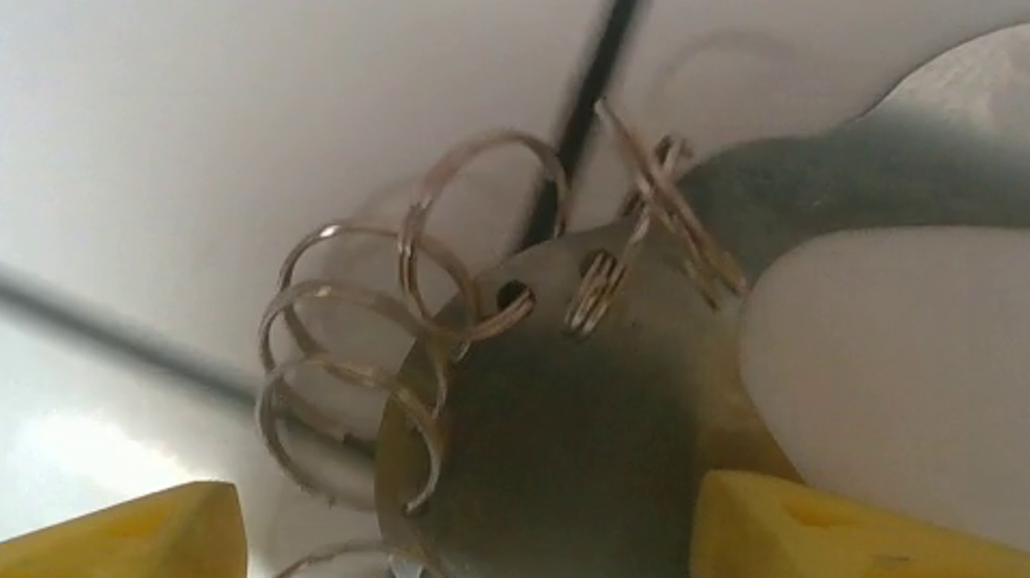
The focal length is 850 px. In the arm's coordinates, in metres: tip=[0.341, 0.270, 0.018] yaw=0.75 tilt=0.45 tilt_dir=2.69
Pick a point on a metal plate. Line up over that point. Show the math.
Metal plate: at (583, 445)
Spot straight below the gripper: (476, 505)
Offset right in the picture ≈ 0.012 m
Offset up in the picture ≈ 0.008 m
Picture right, in the arm's axes = (cos(yaw), sin(yaw)) = (cos(0.75), sin(0.75)) = (0.732, 0.682)
Picture up, in the arm's axes = (-sin(yaw), cos(yaw)) = (-0.682, 0.732)
Move = offset right · picture right + offset up · picture up = 0.012 · (0.732, 0.682) + 0.008 · (-0.682, 0.732) = (0.003, 0.014) m
Target = tip + move = (0.341, 0.270) + (0.003, 0.014) = (0.344, 0.284) m
Length of the move = √(0.003² + 0.014²) = 0.014 m
Already lined up (within 0.02 m)? 0.014 < 0.02, so yes
